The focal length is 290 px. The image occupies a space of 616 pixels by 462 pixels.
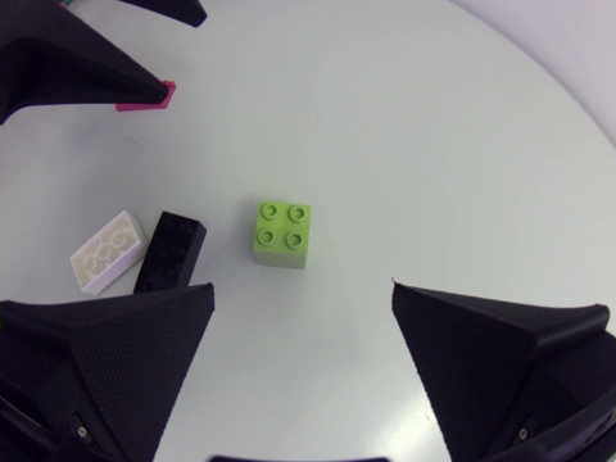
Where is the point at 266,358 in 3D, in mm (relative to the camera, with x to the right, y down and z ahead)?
(-27, 85, 179)

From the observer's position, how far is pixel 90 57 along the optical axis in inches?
2.66

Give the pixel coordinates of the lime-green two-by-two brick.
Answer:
[284, 236]

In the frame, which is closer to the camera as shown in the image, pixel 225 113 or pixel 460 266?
pixel 460 266

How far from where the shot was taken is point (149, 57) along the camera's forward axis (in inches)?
10.75

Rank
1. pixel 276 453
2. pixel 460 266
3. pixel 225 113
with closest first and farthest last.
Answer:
pixel 276 453, pixel 460 266, pixel 225 113

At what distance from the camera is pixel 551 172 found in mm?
241

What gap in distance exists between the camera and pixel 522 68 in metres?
0.31

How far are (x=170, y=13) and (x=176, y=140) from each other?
122mm

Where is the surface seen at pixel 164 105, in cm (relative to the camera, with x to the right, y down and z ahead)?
(-14.0, -12.0, 24.1)

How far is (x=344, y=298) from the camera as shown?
0.20 metres

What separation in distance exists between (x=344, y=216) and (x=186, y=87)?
0.20m

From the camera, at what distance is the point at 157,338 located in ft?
0.23

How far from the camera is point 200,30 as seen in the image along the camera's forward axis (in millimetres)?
290

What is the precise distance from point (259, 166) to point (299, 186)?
0.04 m

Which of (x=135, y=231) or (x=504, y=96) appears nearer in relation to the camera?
(x=135, y=231)

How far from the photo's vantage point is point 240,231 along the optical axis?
0.679 feet

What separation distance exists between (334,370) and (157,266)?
136mm
